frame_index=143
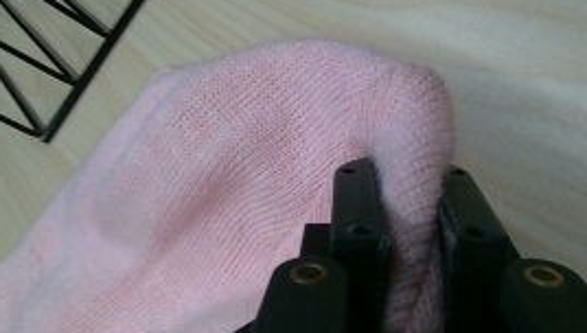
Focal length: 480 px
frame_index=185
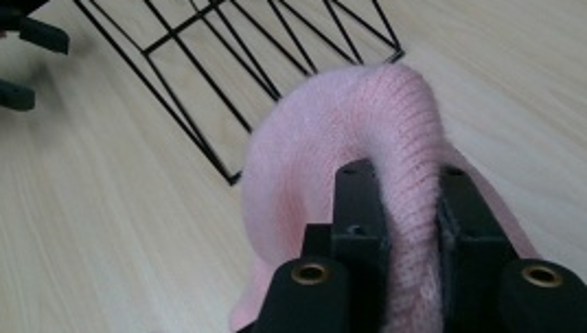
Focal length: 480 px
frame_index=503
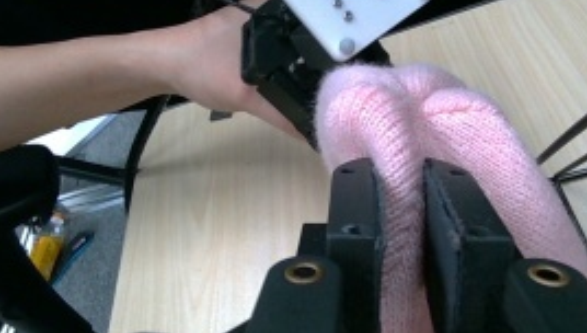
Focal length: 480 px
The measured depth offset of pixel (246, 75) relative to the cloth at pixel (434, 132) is 5 in.
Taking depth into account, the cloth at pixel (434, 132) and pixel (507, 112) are 10 in apart.
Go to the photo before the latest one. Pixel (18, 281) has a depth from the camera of 15 in.
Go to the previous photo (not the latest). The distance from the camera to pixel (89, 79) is 18 in.
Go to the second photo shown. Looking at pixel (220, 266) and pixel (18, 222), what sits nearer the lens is pixel (220, 266).
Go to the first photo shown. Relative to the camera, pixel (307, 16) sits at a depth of 8 in.
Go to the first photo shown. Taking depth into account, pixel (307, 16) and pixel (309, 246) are 5 in apart.
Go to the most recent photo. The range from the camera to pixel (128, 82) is 12 in.
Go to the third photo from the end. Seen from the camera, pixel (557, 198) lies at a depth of 5 in.
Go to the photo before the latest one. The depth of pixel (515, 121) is 12 in.
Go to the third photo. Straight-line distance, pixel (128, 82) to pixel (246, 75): 4 in.
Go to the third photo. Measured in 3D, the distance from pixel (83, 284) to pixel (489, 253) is 55 in.
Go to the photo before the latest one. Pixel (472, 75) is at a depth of 13 in.
